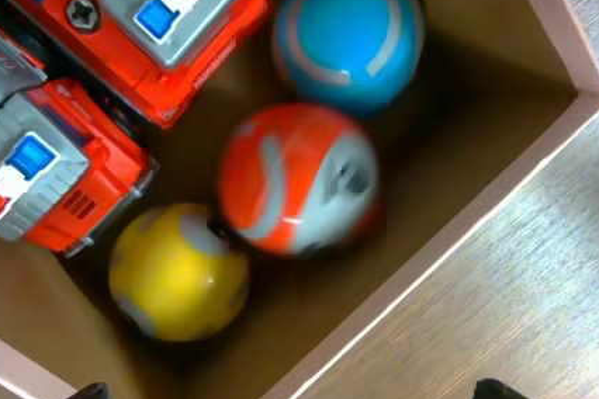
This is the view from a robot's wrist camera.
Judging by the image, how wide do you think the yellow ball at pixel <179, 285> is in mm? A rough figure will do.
48

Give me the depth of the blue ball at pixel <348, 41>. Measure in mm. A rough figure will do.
163

